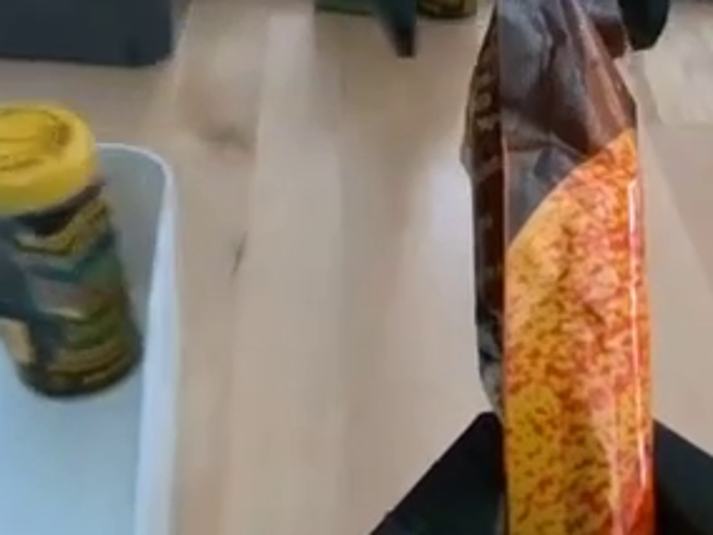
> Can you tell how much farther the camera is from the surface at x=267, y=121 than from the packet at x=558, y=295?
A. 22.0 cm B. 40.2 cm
B. 40.2 cm
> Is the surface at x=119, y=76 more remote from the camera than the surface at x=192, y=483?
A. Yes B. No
A. Yes
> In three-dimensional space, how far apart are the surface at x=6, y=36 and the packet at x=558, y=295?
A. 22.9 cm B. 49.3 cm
B. 49.3 cm
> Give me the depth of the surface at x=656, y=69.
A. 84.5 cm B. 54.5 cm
B. 54.5 cm
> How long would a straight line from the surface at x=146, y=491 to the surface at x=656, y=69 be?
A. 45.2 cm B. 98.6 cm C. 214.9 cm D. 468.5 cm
A. 45.2 cm
